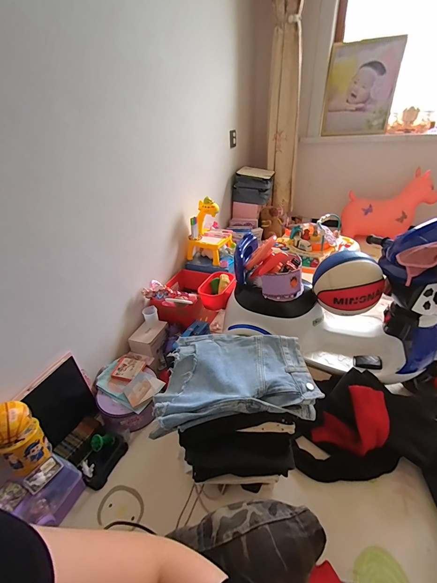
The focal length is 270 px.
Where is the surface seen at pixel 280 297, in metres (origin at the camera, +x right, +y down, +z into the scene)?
(0.201, 0.021, 0.896)

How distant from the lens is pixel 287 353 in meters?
0.689

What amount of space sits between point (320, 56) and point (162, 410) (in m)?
2.062

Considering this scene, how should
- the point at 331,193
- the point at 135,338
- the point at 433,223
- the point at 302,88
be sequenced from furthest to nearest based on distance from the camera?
the point at 331,193 → the point at 302,88 → the point at 135,338 → the point at 433,223

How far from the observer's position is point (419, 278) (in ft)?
2.311

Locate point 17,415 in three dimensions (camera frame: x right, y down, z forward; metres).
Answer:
(-0.468, 0.288, 0.640)

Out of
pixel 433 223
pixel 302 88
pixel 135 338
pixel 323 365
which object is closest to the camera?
pixel 433 223

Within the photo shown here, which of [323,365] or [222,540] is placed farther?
[323,365]

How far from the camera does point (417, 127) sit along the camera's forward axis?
1719 millimetres

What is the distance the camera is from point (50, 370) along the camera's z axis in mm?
779

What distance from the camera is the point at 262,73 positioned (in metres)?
1.703

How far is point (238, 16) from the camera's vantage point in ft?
4.815

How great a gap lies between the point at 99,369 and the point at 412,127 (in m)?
2.217

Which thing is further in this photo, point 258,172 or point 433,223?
point 258,172

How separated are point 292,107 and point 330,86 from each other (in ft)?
1.117

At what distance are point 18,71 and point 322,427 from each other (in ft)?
3.293

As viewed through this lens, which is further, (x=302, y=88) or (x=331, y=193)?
(x=331, y=193)

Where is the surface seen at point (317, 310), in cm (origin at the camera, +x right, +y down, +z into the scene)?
(33.5, 6.6, 93.2)

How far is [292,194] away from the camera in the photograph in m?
2.022

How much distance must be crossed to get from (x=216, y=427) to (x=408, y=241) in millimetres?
682

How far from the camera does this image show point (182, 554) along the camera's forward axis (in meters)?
0.275

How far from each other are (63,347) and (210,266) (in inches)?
28.86

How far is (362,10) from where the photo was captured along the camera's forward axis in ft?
5.253
